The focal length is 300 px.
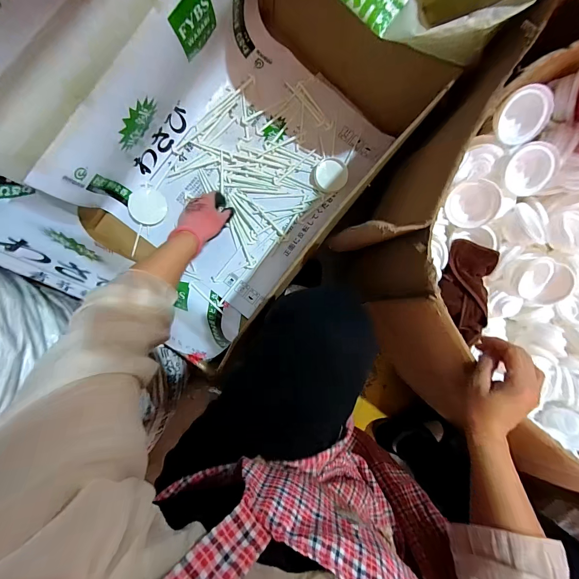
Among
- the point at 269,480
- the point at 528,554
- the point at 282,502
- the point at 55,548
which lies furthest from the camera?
the point at 528,554

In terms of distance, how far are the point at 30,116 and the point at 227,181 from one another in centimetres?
36.8

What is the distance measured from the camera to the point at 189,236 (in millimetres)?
460

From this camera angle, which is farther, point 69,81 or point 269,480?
point 69,81

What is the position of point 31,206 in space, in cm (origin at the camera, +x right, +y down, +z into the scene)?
(-45.0, -14.4, 51.4)

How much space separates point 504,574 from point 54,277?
63.9cm

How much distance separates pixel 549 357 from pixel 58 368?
2.353 ft

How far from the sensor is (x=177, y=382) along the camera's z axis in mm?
638

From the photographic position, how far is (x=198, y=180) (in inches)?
28.45

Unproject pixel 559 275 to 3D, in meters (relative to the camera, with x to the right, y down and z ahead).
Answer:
(0.448, -0.023, 0.489)

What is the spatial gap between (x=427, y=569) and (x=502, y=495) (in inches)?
5.90

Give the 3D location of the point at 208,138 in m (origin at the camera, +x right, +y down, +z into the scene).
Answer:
(-0.197, -0.367, 0.717)

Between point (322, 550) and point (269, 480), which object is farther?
point (269, 480)

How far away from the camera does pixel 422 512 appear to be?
0.433 m

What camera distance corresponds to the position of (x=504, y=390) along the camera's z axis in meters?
0.341

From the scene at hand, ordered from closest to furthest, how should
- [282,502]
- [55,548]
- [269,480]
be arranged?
[55,548] → [282,502] → [269,480]

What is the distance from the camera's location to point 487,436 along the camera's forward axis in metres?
0.347

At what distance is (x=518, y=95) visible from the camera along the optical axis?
1.333 ft

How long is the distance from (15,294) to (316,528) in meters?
0.450

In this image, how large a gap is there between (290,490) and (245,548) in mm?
85

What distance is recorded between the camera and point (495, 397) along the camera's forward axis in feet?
1.129

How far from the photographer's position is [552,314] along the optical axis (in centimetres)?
55.1

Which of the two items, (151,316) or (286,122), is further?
(286,122)
